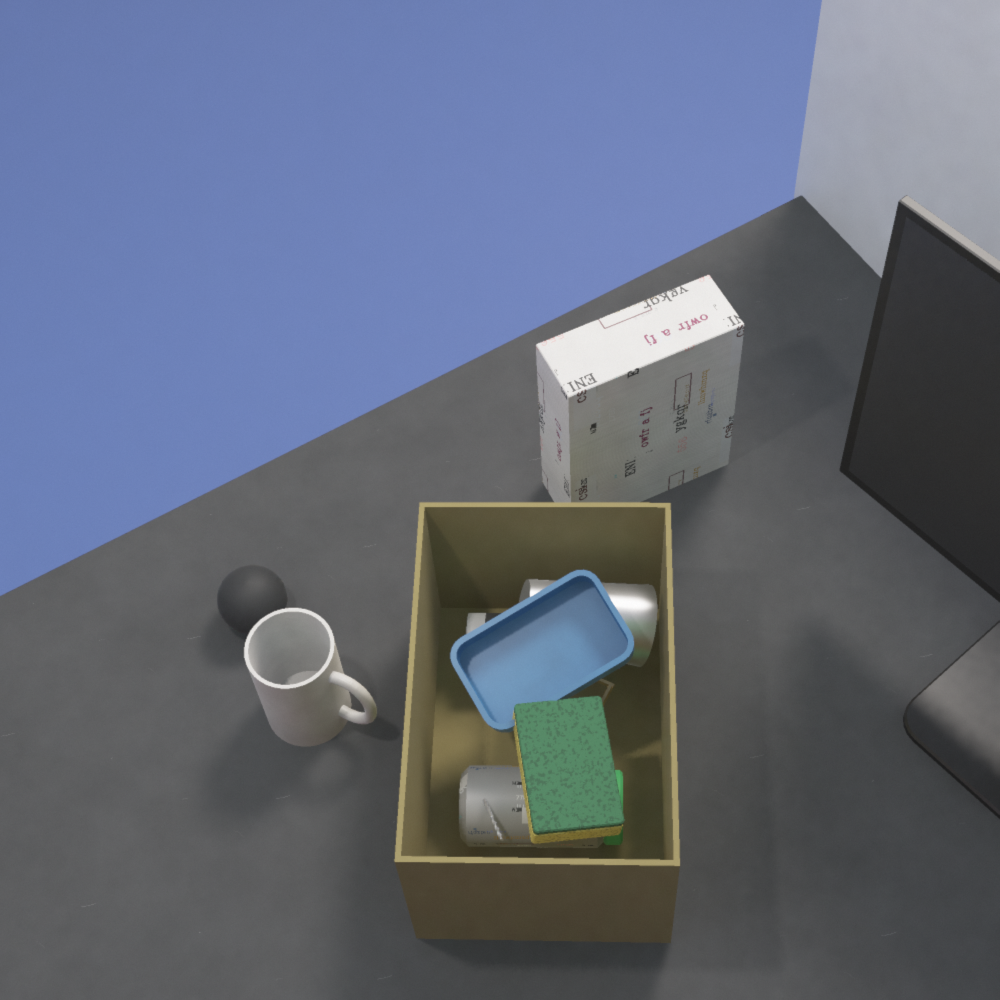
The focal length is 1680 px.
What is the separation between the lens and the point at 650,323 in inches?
54.34

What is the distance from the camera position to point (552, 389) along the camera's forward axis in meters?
1.38

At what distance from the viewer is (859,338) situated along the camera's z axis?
1.62 m

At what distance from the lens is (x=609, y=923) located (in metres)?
1.28

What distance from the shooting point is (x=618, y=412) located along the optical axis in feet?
4.58

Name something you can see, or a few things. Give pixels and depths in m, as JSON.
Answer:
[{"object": "box", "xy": [640, 397], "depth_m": 1.392}, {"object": "tray", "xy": [543, 648], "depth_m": 1.324}]

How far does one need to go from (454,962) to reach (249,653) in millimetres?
293

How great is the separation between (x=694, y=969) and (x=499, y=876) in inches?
8.07

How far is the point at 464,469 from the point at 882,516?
15.11 inches

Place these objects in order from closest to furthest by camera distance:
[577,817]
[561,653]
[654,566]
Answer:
[577,817] < [561,653] < [654,566]

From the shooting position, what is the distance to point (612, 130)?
2.85 metres

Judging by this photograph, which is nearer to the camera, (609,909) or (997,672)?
(609,909)

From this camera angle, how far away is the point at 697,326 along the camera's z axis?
1.38 meters

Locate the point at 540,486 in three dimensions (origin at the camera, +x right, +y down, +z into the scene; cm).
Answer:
(3.7, -1.2, 154.7)

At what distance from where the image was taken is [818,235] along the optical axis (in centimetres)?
169.3

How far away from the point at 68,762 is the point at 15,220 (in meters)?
1.61

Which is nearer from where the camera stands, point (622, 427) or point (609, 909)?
point (609, 909)

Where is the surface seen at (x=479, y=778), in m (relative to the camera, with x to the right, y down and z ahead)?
(-0.016, 0.220, 1.324)
